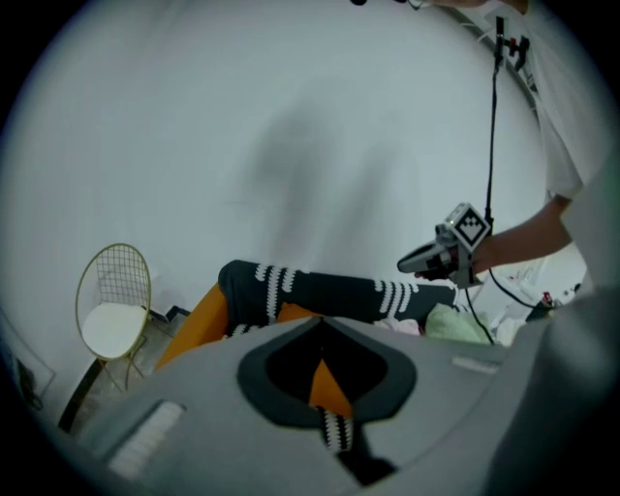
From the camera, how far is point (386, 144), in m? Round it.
0.50
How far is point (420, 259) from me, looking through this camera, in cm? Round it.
24
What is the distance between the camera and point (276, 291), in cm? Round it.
65
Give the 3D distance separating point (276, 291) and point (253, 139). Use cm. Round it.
65
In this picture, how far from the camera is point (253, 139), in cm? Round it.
47
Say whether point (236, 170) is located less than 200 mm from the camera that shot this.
No
